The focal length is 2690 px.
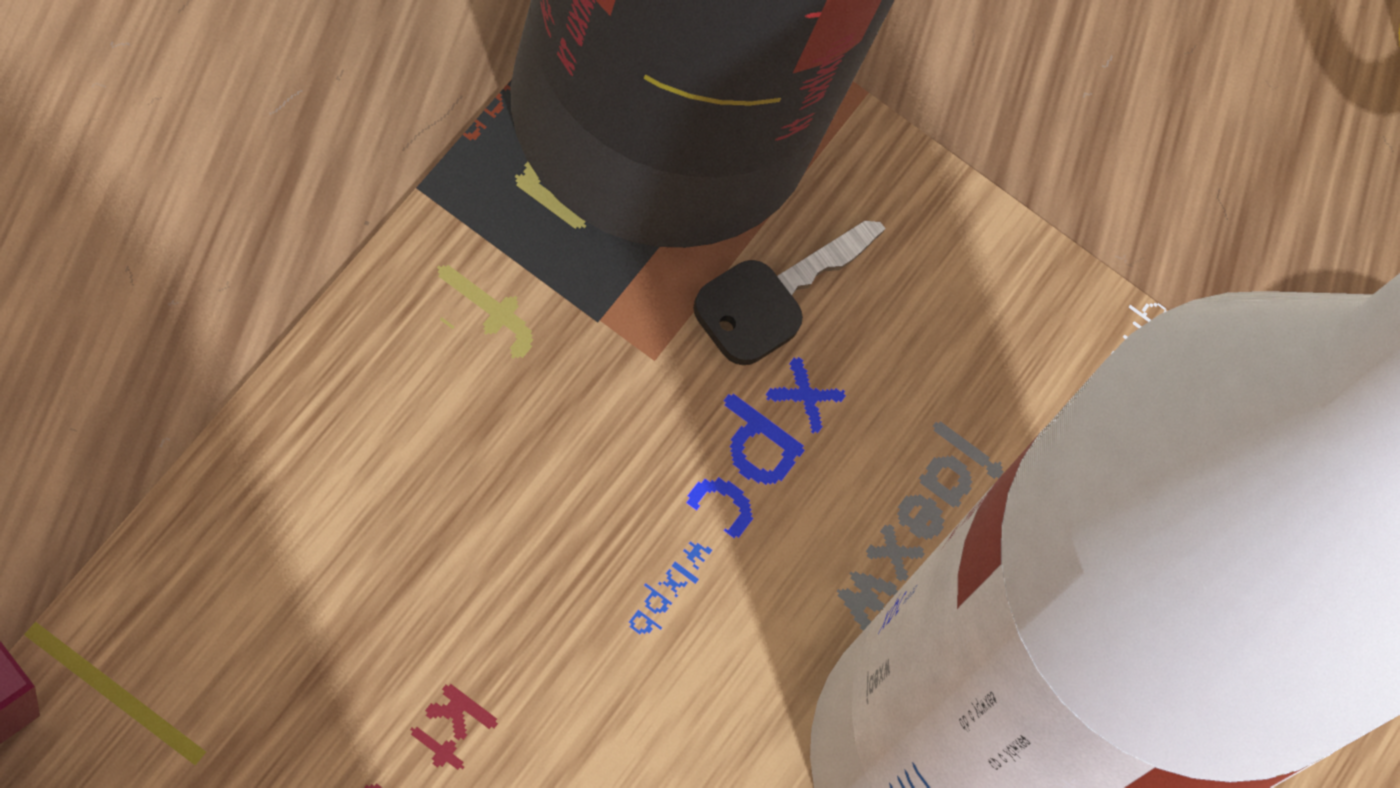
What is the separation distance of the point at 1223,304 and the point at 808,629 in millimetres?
200

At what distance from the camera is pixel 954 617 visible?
0.494 m

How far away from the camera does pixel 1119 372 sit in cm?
43.7

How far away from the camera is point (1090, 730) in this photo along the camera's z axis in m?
0.459

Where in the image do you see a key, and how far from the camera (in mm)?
(769, 297), 639 mm

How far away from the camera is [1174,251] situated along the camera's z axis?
670 mm

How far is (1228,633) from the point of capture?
415mm

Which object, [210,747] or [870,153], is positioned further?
[870,153]

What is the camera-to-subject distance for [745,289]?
0.638 meters

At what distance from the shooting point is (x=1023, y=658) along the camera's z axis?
465 mm

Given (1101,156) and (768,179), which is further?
(1101,156)

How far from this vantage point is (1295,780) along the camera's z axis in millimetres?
624

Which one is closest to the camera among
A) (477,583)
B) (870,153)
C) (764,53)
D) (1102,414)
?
(1102,414)

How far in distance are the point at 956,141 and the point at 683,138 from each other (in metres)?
0.105

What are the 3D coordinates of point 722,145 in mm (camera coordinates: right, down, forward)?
(5, -55, 591)

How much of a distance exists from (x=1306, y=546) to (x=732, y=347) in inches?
9.82

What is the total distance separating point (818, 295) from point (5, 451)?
0.632 feet

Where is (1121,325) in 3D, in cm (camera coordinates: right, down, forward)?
(10.3, -1.7, 65.8)
